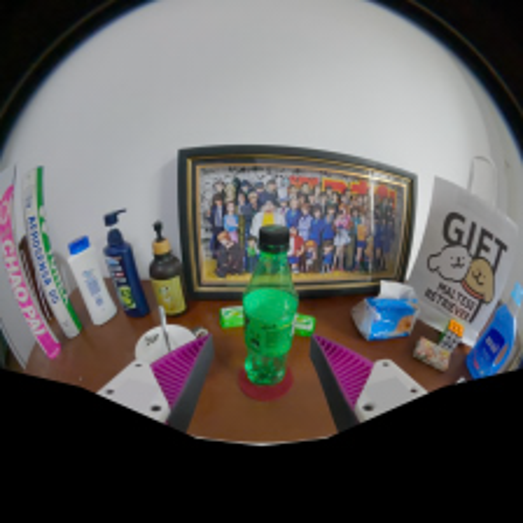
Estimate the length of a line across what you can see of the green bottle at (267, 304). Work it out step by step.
Real size ~ 5.8 cm
Endpoints: (243, 304), (297, 304)
Apparent size = 297 - 243 = 54 px
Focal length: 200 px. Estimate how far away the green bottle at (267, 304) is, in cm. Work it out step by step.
Depth = focal length * real size / apparent size = 200 * 5.8 / 54 = 21.5 cm
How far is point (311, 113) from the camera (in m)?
0.39
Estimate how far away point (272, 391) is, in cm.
27.7
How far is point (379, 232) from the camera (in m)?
0.47
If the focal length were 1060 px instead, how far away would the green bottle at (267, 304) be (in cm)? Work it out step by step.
Depth = focal length * real size / apparent size = 1060 * 5.8 / 54 = 113.9 cm
